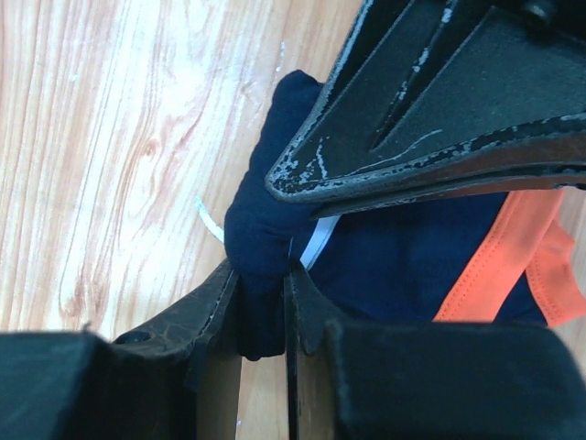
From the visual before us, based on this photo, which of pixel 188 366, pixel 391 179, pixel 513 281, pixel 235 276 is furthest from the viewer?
pixel 513 281

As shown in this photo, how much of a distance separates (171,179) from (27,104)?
0.065m

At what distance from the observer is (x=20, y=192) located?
0.513 feet

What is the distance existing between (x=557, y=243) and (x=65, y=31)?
0.229 meters

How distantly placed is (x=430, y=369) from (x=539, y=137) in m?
0.066

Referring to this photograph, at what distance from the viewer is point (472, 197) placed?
0.156 meters

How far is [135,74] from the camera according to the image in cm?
15.9

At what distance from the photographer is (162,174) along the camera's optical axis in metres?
0.163

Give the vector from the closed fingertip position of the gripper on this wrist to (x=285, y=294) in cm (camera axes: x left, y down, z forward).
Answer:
(-0.8, 0.5, -3.1)

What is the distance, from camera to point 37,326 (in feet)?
0.528

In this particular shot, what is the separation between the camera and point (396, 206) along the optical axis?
0.159 m

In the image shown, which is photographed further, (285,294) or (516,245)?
(516,245)

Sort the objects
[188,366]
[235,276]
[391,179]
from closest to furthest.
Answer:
1. [188,366]
2. [391,179]
3. [235,276]

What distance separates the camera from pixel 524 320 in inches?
6.92

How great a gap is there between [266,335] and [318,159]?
6.0 cm

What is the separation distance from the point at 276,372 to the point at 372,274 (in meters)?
0.063

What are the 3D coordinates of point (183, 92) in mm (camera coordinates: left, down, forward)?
(46, -53, 162)

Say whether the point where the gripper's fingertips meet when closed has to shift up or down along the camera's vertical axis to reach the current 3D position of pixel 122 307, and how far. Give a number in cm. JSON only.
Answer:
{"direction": "down", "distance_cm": 2.0}

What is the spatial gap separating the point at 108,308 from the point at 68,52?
107mm

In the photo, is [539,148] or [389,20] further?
[389,20]

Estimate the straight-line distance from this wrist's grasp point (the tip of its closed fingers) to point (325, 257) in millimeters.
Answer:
26

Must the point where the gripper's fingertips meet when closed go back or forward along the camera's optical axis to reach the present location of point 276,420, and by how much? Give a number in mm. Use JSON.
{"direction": "forward", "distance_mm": 28}

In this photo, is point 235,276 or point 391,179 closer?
point 391,179

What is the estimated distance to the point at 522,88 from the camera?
8.7 cm

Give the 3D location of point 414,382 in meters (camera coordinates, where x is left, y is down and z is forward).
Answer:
(-0.010, 0.013, 0.031)

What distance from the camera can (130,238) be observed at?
0.535ft

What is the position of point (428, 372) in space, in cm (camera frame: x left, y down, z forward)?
(-1.1, 1.2, 3.2)
